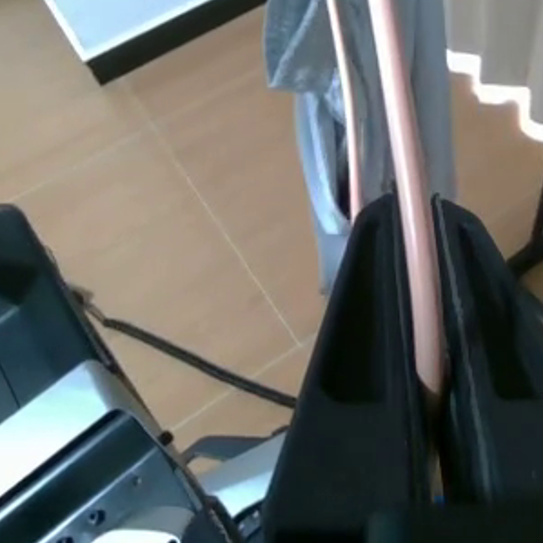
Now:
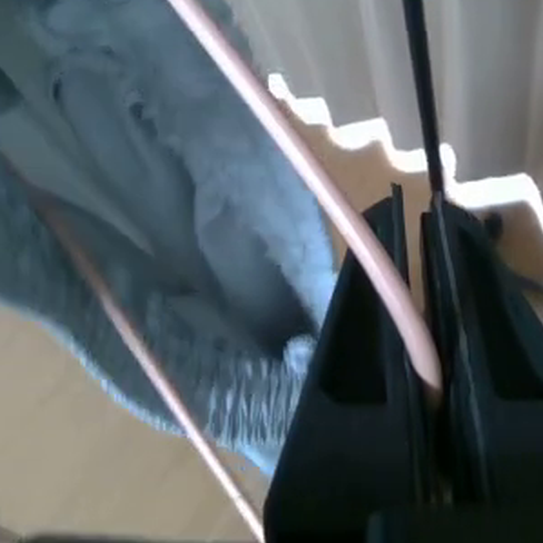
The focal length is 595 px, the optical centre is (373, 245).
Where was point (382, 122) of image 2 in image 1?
[526, 91]
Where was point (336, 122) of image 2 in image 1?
[484, 80]
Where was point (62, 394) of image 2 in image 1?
[174, 225]
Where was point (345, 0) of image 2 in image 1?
out of view
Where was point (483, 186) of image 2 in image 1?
out of view
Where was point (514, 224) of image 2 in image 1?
out of view
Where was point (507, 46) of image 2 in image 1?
out of view
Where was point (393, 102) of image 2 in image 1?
out of view
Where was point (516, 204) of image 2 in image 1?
out of view
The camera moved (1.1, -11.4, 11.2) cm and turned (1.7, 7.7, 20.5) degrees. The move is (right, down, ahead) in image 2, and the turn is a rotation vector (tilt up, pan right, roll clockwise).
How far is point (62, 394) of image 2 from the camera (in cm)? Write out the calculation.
Match in image 1: (174, 225)
Lens distortion: small
Corrected for the turn = (174, 225) rotated by (-1.7, -7.7, -20.5) degrees = (91, 331)
Parallax in y = 331 - 394 = -63 px
Pixels from centre = 331 - 245 = 86 px
Depth = (focal length · move down - pixels from centre · move ahead) / parallax = (595 · (-11.4) - 86 · 11.2) / (-63) = (-6783 - 963.2) / (-63) = -7746.2 / (-63) = 123.0 cm
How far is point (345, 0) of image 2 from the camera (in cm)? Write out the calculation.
Match in image 1: out of view, so can't triangulate
Estimated depth ≈ 96.4 cm
